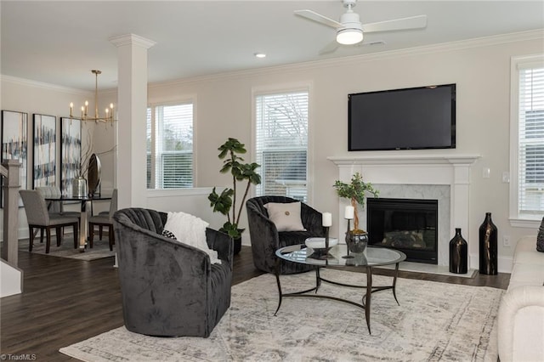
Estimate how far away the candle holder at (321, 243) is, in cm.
365.2
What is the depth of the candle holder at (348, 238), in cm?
367.6
